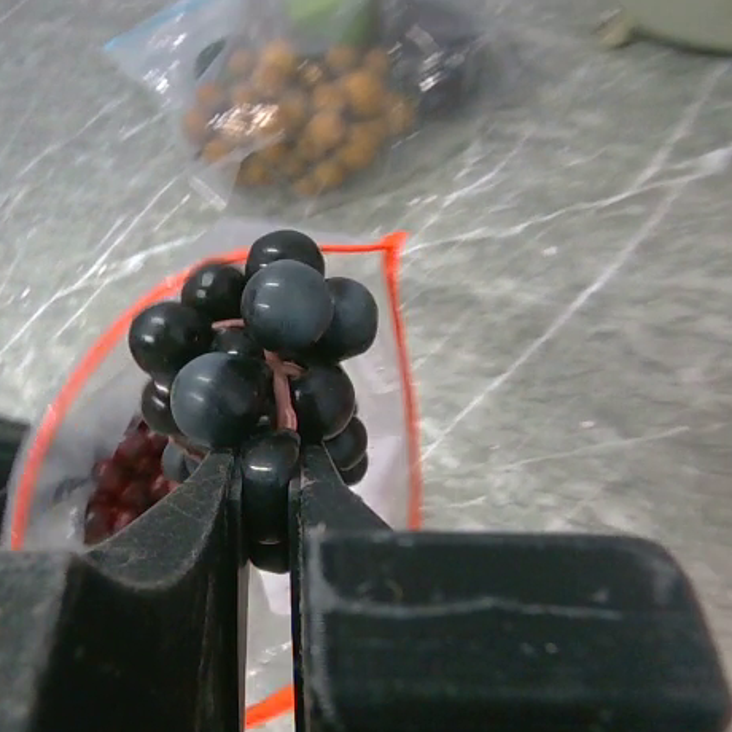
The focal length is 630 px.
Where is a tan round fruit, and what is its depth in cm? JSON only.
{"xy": [363, 89], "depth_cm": 39.0}
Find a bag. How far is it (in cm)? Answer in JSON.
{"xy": [296, 94], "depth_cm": 38.3}
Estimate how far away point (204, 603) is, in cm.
6.9
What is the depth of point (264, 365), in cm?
13.5
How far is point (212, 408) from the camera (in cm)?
12.5
